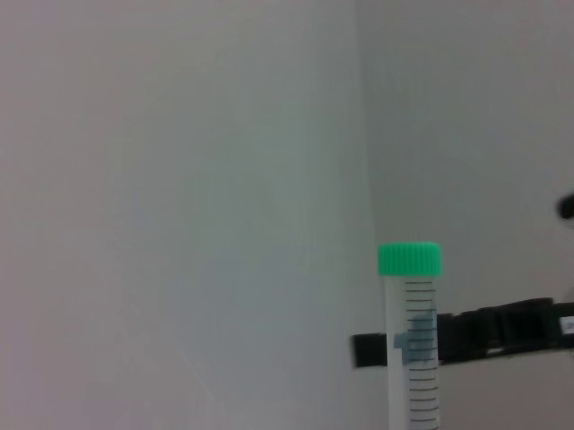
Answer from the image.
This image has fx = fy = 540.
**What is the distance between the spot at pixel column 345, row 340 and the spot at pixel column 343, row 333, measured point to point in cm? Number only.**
1.0

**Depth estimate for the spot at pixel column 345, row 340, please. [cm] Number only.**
69.6

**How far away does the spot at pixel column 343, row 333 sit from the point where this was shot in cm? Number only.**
69.5

